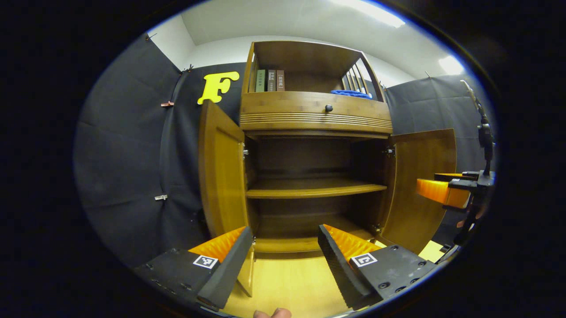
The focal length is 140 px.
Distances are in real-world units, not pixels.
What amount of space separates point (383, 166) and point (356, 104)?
0.981 ft

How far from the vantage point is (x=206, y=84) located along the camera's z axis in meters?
0.795

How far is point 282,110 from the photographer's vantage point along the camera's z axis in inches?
16.71

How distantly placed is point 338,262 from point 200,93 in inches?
45.41

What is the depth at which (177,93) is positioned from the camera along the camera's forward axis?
73.0 cm

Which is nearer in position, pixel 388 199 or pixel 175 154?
pixel 388 199

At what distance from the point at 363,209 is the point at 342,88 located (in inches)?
35.20

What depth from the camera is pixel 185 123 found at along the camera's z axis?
2.548 ft

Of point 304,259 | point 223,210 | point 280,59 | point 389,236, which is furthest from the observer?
point 280,59

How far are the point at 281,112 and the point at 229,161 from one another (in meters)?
0.257

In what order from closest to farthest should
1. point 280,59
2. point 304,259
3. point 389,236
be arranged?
1. point 389,236
2. point 304,259
3. point 280,59

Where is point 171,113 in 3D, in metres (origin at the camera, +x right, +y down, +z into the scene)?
(-0.795, -0.391, 0.726)

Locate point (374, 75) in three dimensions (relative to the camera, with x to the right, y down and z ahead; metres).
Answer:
(0.415, -0.441, 0.424)

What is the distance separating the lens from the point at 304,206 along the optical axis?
0.821 meters

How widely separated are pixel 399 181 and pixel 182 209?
125.6cm

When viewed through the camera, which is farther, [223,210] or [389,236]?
[389,236]

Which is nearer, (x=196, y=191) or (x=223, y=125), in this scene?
(x=223, y=125)

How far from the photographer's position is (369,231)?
0.508 m

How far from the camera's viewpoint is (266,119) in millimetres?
421

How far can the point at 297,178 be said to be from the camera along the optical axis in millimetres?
752

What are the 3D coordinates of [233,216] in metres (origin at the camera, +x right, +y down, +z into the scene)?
(-0.100, 0.127, 0.256)

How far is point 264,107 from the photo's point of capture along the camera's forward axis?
423 mm

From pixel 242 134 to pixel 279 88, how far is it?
423 mm
